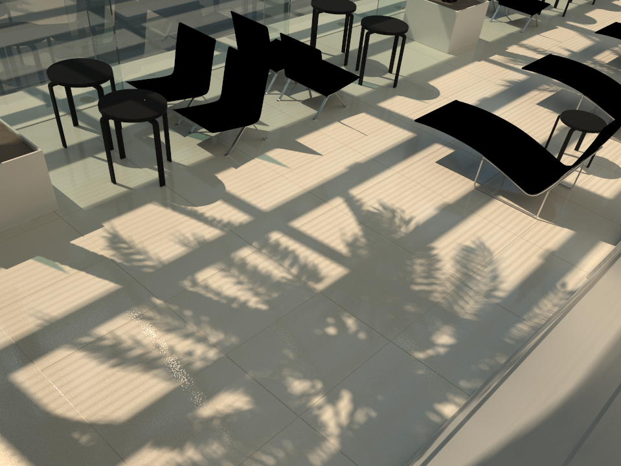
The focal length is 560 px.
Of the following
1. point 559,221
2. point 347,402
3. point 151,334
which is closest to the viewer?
point 347,402

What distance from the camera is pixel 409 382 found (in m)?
4.38

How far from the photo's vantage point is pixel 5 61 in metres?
6.60

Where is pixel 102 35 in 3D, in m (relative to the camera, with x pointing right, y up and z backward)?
(-2.41, 2.24, -7.06)

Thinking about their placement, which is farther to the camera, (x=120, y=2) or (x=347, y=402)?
(x=120, y=2)

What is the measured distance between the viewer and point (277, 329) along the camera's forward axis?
4.72 m

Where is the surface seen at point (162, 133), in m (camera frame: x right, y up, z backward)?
(-1.80, 1.19, -7.22)

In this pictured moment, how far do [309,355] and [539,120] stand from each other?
5737 millimetres

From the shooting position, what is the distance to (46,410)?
3.87 meters

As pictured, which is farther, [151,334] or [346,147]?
[346,147]

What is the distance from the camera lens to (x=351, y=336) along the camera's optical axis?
15.5 feet

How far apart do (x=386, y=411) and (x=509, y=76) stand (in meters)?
7.26

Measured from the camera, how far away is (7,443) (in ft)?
11.9

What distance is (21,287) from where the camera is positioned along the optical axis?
486 centimetres

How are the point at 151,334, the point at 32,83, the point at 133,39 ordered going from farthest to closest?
the point at 133,39, the point at 32,83, the point at 151,334

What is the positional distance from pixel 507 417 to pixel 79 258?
5.11 meters

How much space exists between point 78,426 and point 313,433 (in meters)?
1.67

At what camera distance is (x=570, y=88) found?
9553 millimetres

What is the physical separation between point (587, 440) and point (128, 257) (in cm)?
535

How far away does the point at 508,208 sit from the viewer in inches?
259

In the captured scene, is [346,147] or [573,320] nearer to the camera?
[573,320]

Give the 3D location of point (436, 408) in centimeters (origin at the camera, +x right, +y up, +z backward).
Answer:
(97, -134, -420)

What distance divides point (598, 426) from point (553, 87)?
1019cm
